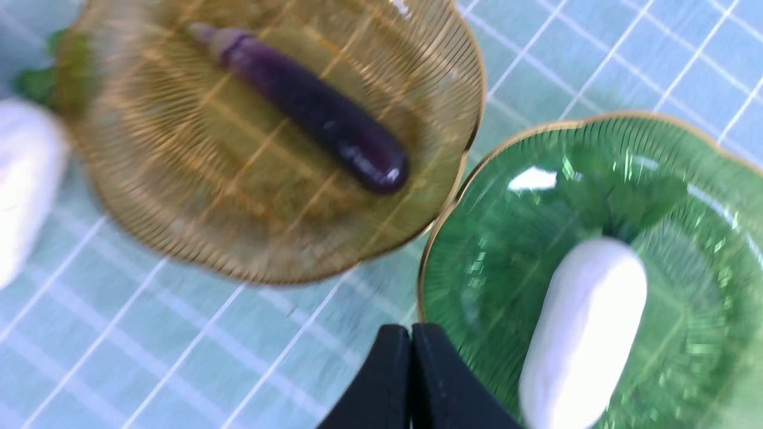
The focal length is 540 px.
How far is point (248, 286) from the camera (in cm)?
35.2
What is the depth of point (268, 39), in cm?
37.1
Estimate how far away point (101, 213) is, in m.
0.36
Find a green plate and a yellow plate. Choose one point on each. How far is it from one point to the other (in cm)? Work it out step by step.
Green plate: pixel (623, 176), depth ~ 34.7 cm
Yellow plate: pixel (221, 186), depth ~ 36.1 cm
Difference in the image plane ~ 26.2 cm
Depth difference = 36.1 - 34.7 = 1.4 cm
Distance = sqrt(difference in the image plane**2 + depth difference**2) = sqrt(26.2**2 + 1.4**2) = 26.2 cm
